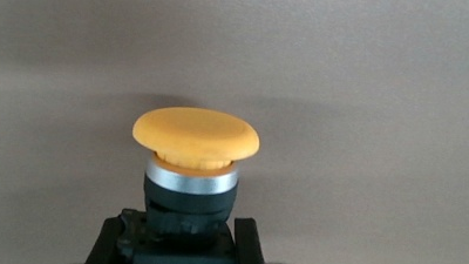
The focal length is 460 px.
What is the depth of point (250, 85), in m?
0.19
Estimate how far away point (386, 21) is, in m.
0.19
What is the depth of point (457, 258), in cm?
21.2
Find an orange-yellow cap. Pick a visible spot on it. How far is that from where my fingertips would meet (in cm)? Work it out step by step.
Where the fingertips would meet: at (180, 242), depth ≈ 16.4 cm
Orange-yellow cap: at (190, 139), depth ≈ 13.5 cm
Forward = object depth − fingertip depth = 13.5 − 16.4 = -2.9 cm
Right of the fingertips ≈ 0.5 cm
Down from the fingertips ≈ -4.1 cm
Straight-line distance = √(forward² + right² + down²) = √((-2.9)² + 0.5² + (-4.1)²) = 5.0 cm
